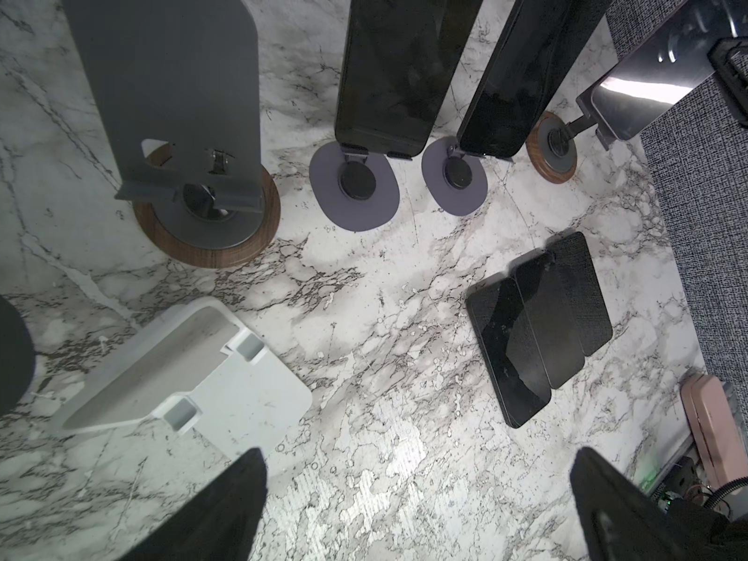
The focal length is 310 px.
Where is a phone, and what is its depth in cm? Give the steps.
Location: (406, 39)
Endpoints: (343, 65), (450, 80)
Apparent size = √((450 - 343)² + (80 - 65)²) = 108 px
True size ≈ 7.1 cm
Depth = focal length × true size / apparent size = 310 × 7.1 / 108 = 20.4 cm
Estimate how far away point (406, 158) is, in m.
0.250
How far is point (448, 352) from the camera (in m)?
0.320
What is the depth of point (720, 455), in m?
0.482
